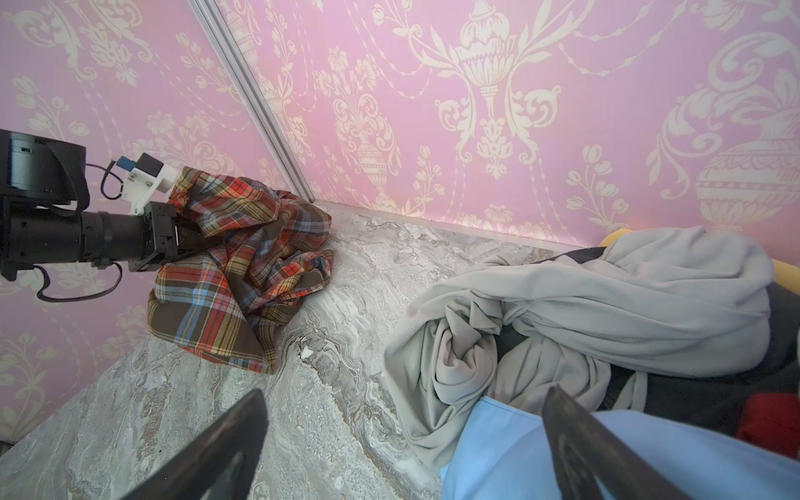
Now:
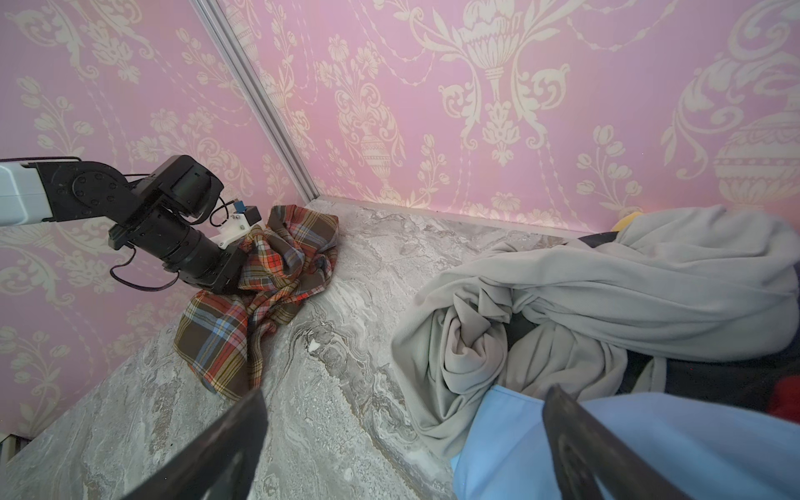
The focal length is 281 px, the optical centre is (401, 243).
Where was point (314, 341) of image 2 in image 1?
[307, 348]
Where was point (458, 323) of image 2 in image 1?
[449, 334]
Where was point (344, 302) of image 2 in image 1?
[338, 309]
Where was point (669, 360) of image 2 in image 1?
[650, 375]
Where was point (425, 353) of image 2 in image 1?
[417, 363]
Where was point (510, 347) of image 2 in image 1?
[499, 359]
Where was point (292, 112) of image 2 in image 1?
[290, 118]
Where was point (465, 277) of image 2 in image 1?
[457, 290]
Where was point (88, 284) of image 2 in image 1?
[78, 285]
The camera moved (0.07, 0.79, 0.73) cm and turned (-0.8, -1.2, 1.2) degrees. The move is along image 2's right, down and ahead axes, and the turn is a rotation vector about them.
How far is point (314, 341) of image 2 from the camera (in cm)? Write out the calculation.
Match in image 1: (307, 348)
Lens distortion: small
Without the rotation = (307, 348) rotated by (0.8, 1.2, -1.2) degrees = (316, 345)
Disparity in y = 345 - 341 = 4 px, too small to triangulate
Depth ≈ 43.6 cm
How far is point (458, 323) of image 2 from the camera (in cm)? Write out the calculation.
Match in image 1: (449, 334)
Lens distortion: small
Without the rotation = (449, 334) rotated by (0.8, 1.2, -1.2) degrees = (457, 329)
Disparity in y = 329 - 323 = 6 px, too small to triangulate
Depth ≈ 26.9 cm
